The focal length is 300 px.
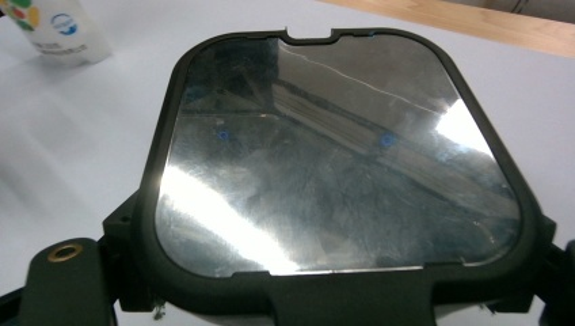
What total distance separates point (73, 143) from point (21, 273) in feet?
0.334

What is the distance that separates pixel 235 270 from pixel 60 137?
0.833 ft

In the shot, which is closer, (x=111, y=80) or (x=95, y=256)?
(x=95, y=256)

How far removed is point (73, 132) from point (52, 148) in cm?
2.0

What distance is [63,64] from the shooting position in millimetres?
293

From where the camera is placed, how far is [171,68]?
0.277 m

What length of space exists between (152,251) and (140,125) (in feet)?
0.657

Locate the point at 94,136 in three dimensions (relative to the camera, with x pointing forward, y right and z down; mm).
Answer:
(236, -155, -21)

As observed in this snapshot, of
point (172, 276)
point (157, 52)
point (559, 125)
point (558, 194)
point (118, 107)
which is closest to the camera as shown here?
point (172, 276)

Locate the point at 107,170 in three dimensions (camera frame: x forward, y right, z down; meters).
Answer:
(0.214, -0.131, 0.006)

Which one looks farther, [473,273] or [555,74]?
[555,74]

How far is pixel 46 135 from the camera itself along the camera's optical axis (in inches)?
9.57

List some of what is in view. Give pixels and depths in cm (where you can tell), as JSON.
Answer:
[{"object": "tray", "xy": [339, 156]}, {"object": "carton", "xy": [57, 31], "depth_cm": 26.3}]

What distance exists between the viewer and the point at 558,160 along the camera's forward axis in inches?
6.93

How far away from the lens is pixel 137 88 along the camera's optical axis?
265 mm

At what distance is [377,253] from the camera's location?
0.063 m

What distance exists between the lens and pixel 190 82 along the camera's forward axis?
0.325 ft

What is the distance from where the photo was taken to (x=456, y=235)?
2.60 inches
